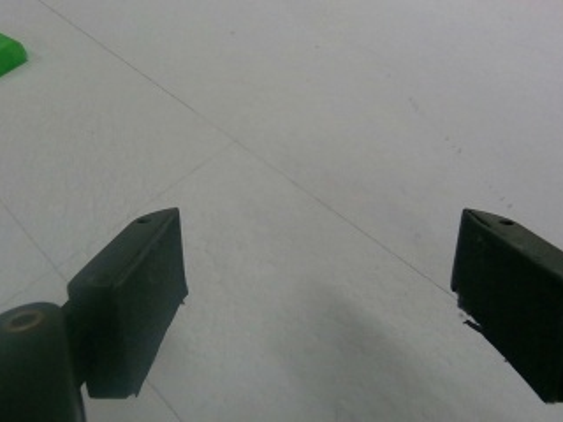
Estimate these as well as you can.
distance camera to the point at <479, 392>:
12.5 centimetres
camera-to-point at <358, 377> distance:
12.6 centimetres
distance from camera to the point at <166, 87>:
20.4 centimetres
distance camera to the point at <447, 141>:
19.0 centimetres
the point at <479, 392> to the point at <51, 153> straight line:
19.8 centimetres
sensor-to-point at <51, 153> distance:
17.5 centimetres
